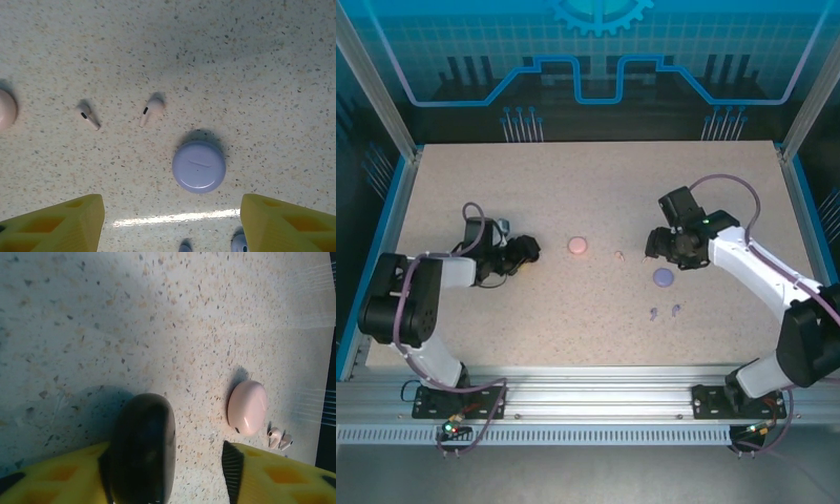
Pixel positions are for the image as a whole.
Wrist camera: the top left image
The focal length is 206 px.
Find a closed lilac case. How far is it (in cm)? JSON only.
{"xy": [199, 166], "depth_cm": 18.2}
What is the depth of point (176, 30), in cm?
19.4
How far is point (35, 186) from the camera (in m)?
0.245
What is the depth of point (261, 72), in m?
0.183
